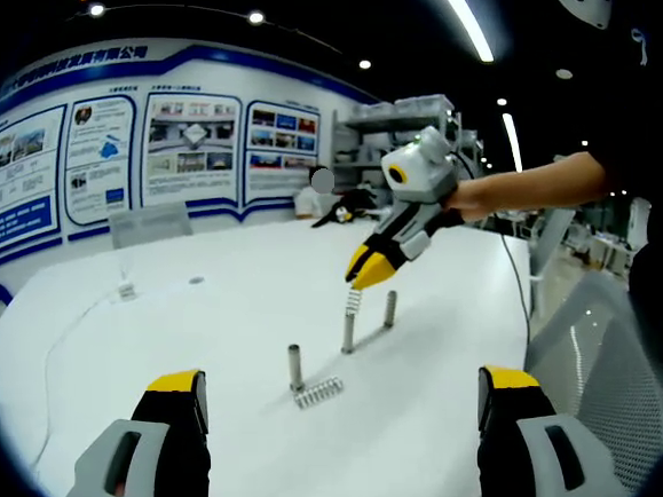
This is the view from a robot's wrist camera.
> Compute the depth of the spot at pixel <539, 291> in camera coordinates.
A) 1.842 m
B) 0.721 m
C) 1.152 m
B) 0.721 m
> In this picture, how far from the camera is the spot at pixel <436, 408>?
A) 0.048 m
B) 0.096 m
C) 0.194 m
C) 0.194 m
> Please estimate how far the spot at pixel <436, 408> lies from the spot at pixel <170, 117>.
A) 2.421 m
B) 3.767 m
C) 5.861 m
A) 2.421 m
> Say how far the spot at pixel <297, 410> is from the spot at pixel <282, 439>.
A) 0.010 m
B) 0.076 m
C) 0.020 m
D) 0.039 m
D) 0.039 m
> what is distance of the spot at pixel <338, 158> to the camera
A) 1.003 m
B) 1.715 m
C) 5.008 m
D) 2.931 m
D) 2.931 m
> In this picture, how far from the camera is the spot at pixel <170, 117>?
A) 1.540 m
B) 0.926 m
A) 1.540 m
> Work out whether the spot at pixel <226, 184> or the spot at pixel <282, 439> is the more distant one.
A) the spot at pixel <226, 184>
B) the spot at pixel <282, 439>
A) the spot at pixel <226, 184>
